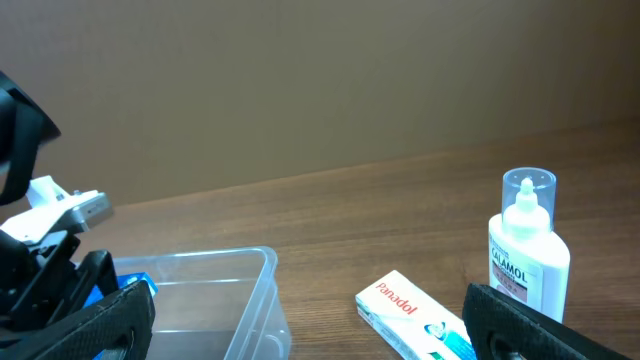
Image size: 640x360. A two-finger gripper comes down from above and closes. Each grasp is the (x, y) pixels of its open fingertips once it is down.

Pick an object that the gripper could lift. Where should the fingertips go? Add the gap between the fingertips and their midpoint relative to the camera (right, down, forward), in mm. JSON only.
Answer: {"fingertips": [[478, 223], [589, 216]], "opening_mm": 66, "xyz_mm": [144, 28, 216]}

